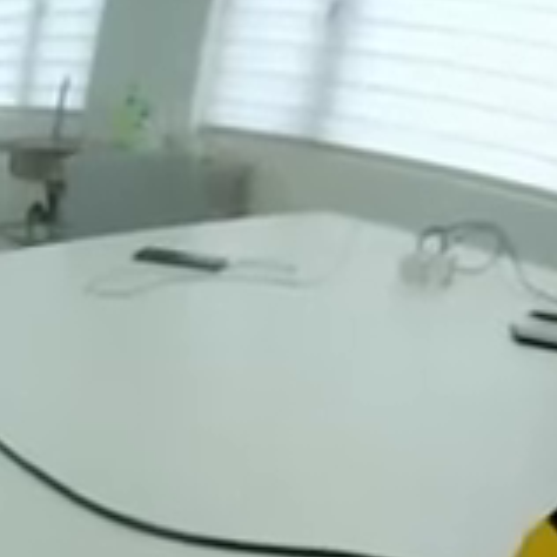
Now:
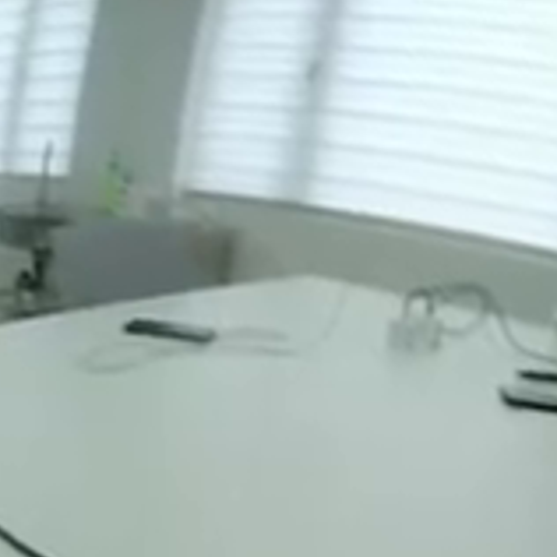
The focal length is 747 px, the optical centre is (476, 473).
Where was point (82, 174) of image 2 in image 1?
[98, 109]
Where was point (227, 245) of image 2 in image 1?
[242, 179]
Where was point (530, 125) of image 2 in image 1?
[552, 71]
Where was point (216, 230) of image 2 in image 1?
[232, 165]
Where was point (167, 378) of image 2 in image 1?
[176, 305]
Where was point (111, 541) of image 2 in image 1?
[114, 459]
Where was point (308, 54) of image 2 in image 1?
out of view
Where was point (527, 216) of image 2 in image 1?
[545, 162]
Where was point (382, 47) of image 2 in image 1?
out of view
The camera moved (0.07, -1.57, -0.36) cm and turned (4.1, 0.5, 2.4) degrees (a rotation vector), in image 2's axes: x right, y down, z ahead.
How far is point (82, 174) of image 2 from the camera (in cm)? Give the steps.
Match in image 1: (98, 109)
Lens distortion: too large to triangulate
Depth by eye ≈ 300.5 cm
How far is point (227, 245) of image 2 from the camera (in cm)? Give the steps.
Match in image 1: (242, 179)
Lens distortion: too large to triangulate
Depth by eye ≈ 283.9 cm
